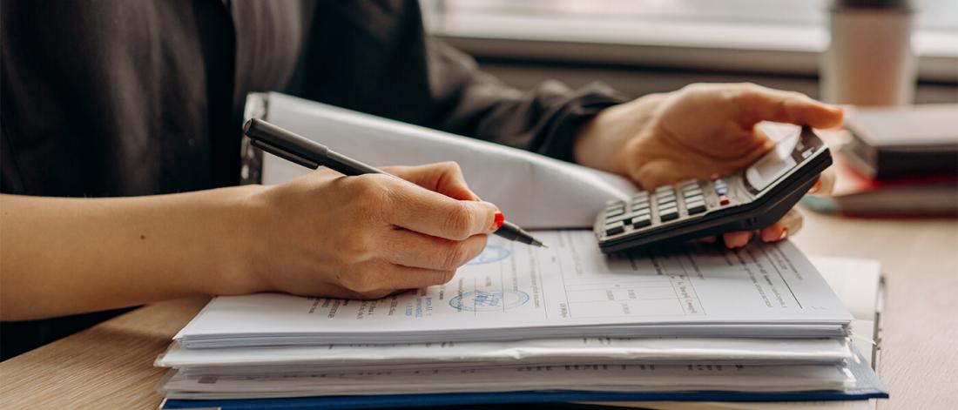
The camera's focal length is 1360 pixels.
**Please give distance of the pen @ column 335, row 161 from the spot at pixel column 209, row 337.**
10.1 cm

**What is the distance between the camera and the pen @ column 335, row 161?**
60.0 cm

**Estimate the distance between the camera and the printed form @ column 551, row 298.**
58.4 cm

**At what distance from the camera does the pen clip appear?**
59.4 cm

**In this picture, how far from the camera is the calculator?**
65.4 cm

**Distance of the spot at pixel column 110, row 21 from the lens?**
66.5 cm

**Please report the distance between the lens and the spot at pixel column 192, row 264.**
59.6 cm

